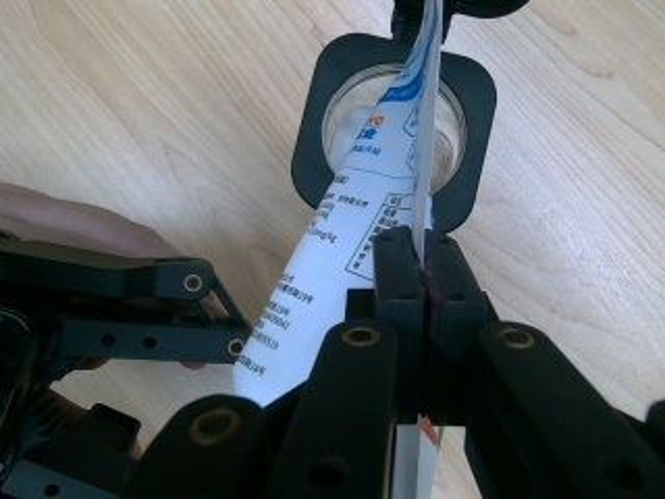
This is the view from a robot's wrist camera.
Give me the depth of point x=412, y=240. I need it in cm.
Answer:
approximately 11.3 cm
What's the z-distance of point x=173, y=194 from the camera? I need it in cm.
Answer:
approximately 26.5 cm
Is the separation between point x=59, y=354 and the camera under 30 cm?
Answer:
yep
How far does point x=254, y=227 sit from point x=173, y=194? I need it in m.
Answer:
approximately 0.050 m
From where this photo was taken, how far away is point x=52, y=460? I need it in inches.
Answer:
approximately 5.2 in
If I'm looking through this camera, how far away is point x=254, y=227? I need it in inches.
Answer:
approximately 10.3 in
